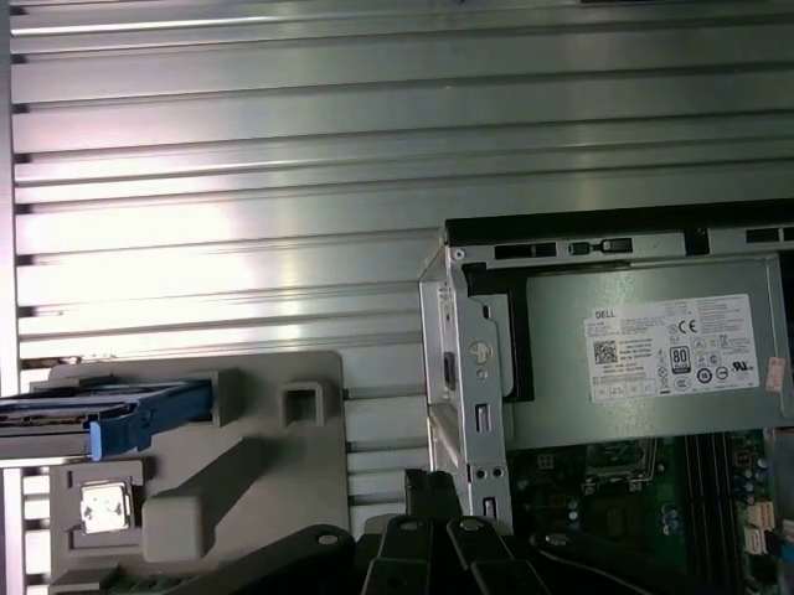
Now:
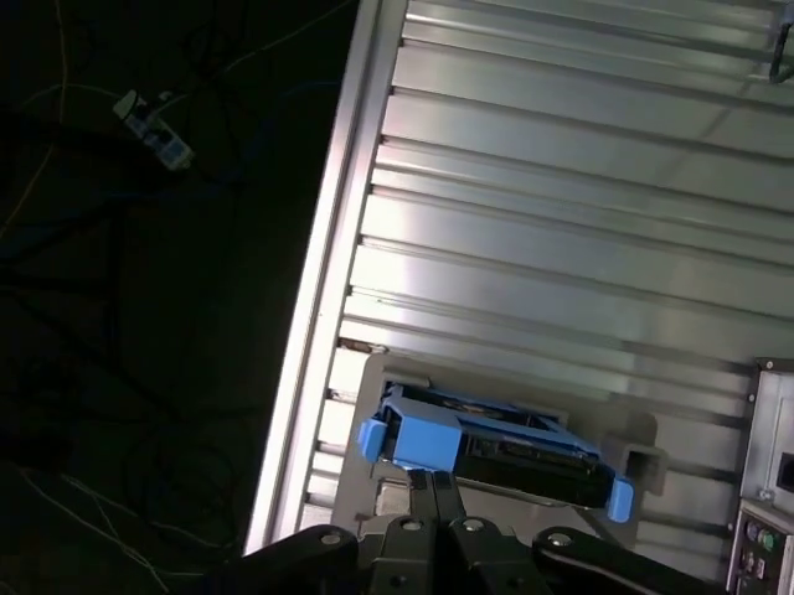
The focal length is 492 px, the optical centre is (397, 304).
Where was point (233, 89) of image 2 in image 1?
hidden
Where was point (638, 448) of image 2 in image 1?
[295, 386]
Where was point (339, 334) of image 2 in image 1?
[20, 356]
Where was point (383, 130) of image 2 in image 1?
[17, 149]
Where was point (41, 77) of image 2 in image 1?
out of view
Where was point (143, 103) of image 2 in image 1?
out of view
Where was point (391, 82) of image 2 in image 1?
[12, 101]
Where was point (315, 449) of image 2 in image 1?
[27, 474]
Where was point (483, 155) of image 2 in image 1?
[120, 149]
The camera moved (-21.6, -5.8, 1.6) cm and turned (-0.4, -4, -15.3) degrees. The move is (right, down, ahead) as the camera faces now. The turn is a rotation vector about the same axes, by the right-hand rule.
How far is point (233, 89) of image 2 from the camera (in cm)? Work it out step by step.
Same point in image 1: hidden, so can't triangulate
Depth by eye ≈ 124.2 cm
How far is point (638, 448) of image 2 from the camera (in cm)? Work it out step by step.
Same point in image 1: (295, 386)
Lens distortion: small
Without the rotation = (295, 386) rotated by (0.4, 4, 15.3) degrees = (313, 357)
Disparity in x = 313 - 638 = -325 px
Pixels from centre = 313 - 397 = -84 px
Depth = (focal length * move right - pixels from centre * move ahead) / disparity = (492 * (-21.6) - (-84) * 1.6) / (-325) = (-10627.2 - (-134.4)) / (-325) = -10492.8 / (-325) = 32.3 cm
